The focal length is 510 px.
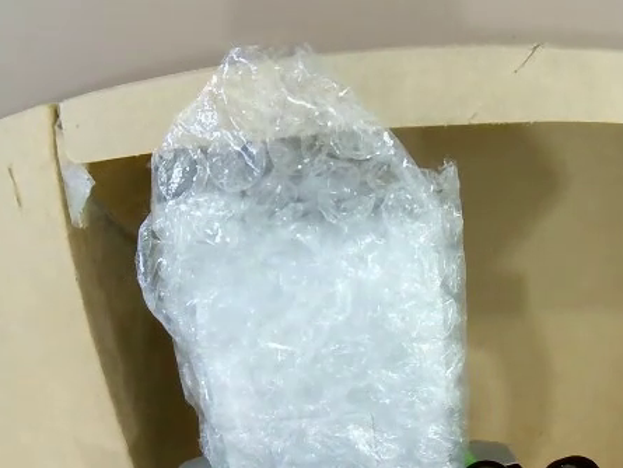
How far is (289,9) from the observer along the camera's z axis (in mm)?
168

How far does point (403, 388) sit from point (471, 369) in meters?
0.11

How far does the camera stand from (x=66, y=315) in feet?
0.36

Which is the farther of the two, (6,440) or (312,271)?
(6,440)

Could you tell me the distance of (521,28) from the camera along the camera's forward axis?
0.519ft

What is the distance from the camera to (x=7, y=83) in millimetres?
187

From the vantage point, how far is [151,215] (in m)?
0.09

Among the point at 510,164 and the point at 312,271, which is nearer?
the point at 312,271

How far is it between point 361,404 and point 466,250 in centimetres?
10.2

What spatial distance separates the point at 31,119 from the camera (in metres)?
0.10

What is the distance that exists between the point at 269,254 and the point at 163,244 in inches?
0.78

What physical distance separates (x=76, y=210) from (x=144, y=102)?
30mm

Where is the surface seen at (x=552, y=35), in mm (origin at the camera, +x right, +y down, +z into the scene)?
(84, -72, 157)

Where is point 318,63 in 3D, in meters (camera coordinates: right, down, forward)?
(0.001, -0.029, 0.084)

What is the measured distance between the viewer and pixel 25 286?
0.373ft

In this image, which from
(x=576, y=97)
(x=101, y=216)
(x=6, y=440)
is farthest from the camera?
(x=6, y=440)

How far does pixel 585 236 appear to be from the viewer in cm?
17.0

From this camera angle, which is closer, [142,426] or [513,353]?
[142,426]

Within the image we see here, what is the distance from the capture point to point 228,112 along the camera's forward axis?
0.09 m

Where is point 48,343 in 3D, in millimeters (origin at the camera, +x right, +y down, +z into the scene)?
(-68, 27, 116)

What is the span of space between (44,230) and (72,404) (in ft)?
0.16

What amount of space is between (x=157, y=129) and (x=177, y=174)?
0.035 feet

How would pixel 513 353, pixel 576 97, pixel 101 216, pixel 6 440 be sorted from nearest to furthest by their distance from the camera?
pixel 576 97 → pixel 101 216 → pixel 6 440 → pixel 513 353
